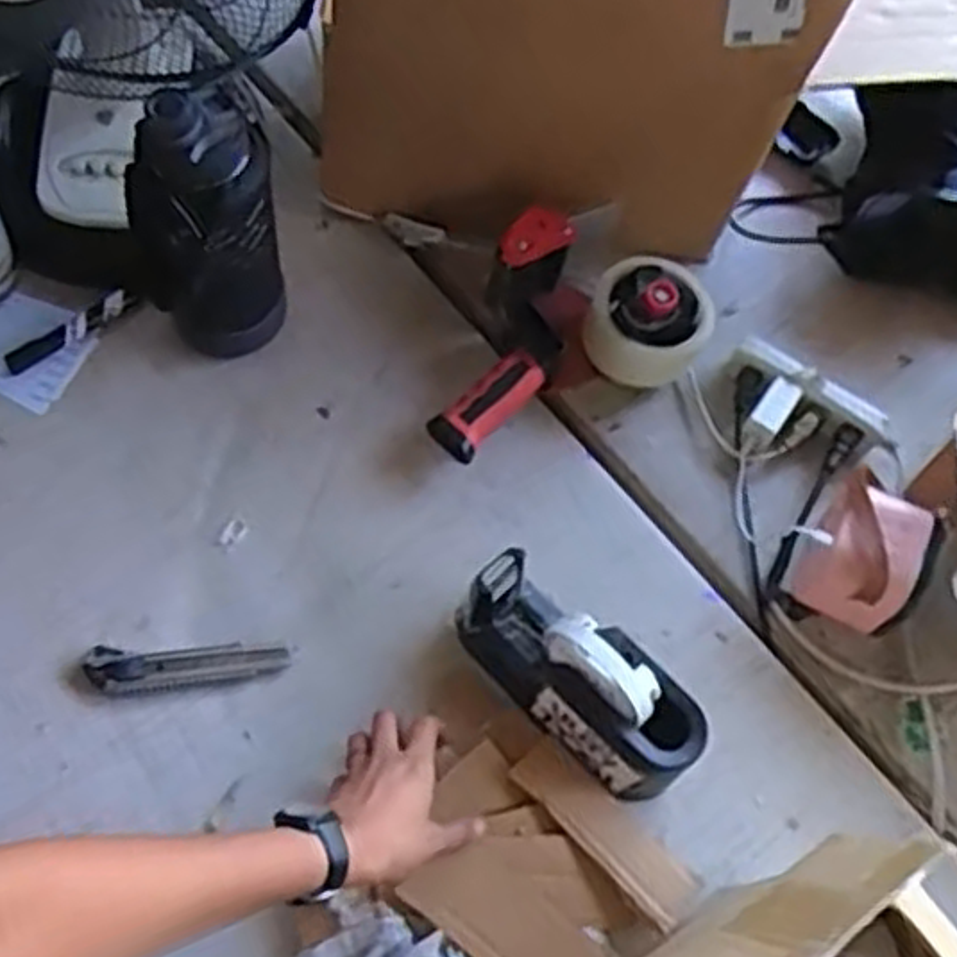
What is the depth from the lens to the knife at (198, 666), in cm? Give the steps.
Opposite edges: (81, 672), (288, 668)
Physical span across the view: about 15.1 cm
Apparent span = sqrt((288 - 81)^2 + (672 - 668)^2) = 207 px
Focal length: about 1090 px
Depth = focal length * physical span / apparent span = 1090 * 15.1 / 207 = 79.5 cm
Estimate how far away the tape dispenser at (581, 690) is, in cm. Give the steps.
Opposite edges: (470, 581), (682, 774)
Physical span across the view: about 19.4 cm
Apparent span = sqrt((682 - 470)^2 + (774 - 581)^2) = 287 px
Depth = focal length * physical span / apparent span = 1090 * 19.4 / 287 = 73.7 cm
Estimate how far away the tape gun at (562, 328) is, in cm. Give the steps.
Opposite edges: (571, 219), (462, 464)
Physical span across the view: about 22.2 cm
Apparent span = sqrt((571 - 462)^2 + (464 - 219)^2) = 268 px
Depth = focal length * physical span / apparent span = 1090 * 22.2 / 268 = 90.3 cm
